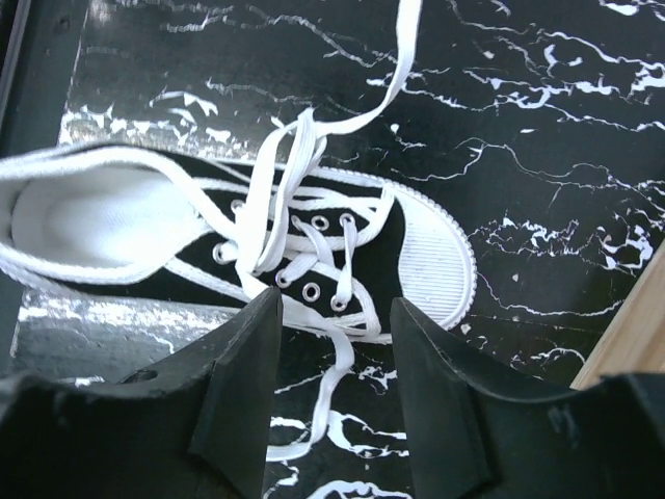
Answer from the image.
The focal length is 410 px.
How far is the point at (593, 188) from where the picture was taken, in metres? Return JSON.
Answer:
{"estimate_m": 0.283}
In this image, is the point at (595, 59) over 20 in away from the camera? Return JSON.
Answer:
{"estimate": false}
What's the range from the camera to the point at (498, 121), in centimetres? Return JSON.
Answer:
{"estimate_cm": 27.6}
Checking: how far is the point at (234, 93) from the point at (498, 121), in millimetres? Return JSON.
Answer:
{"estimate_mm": 176}
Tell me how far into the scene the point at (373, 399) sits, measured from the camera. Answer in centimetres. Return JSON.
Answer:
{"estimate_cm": 24.4}
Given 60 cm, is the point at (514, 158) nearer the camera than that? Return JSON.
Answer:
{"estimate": true}
